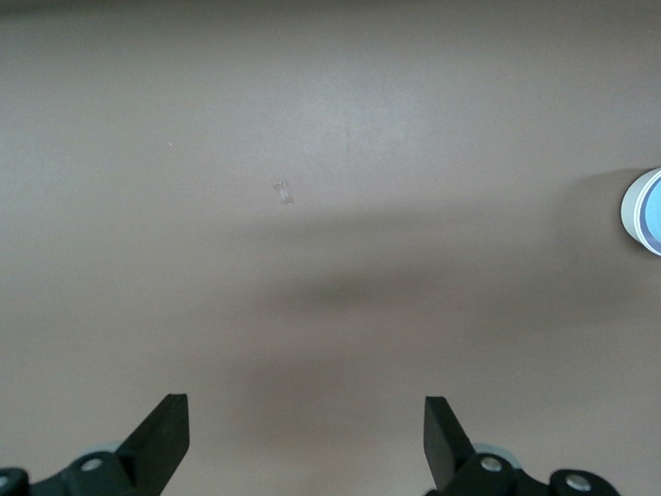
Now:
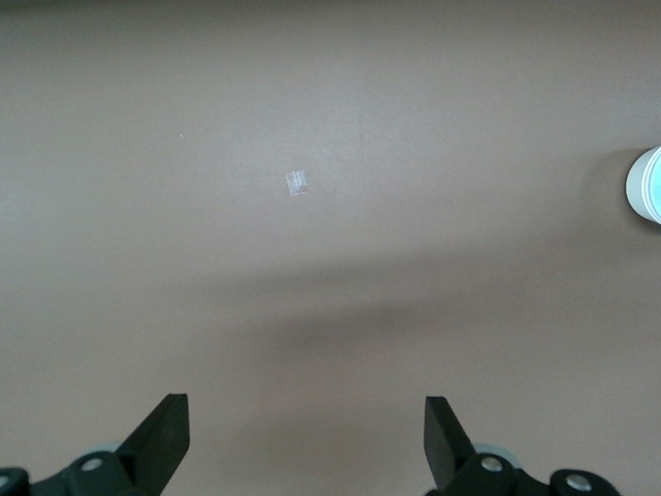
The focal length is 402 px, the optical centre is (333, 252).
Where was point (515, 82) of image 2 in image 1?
[511, 95]
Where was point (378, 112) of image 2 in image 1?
[366, 124]
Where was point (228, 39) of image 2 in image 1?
[215, 47]
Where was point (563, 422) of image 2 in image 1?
[539, 433]
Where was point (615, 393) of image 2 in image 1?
[593, 409]
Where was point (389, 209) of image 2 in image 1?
[375, 222]
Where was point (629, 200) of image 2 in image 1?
[623, 222]
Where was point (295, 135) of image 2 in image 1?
[282, 146]
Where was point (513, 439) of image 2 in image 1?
[489, 447]
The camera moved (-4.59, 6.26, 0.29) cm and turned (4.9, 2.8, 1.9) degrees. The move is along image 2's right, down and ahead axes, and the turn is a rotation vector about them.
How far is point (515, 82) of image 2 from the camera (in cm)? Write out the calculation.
Same point in image 1: (511, 95)
Lens distortion: small
With the camera's turn undone = (511, 95) rotated by (-4.9, -2.8, -1.9) degrees = (479, 131)
Shift in y = 131 - 82 = 49 px
Pixels from centre = 131 - 252 = -121 px
Depth = (focal length · move down - pixels from centre · move ahead) / shift = (402 · 6.26 - (-121) · 0.29) / 49 = (2516.52 - (-35.09)) / 49 = 2551.61 / 49 = 52.1 cm
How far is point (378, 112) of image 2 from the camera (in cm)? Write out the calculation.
Same point in image 1: (366, 124)
Lens distortion: small
With the camera's turn undone = (366, 124) rotated by (-4.9, -2.8, -1.9) degrees = (342, 161)
Shift in y = 161 - 112 = 49 px
Pixels from centre = 161 - 252 = -91 px
Depth = (focal length · move down - pixels from centre · move ahead) / shift = (402 · 6.26 - (-91) · 0.29) / 49 = (2516.52 - (-26.39)) / 49 = 2542.91 / 49 = 51.9 cm
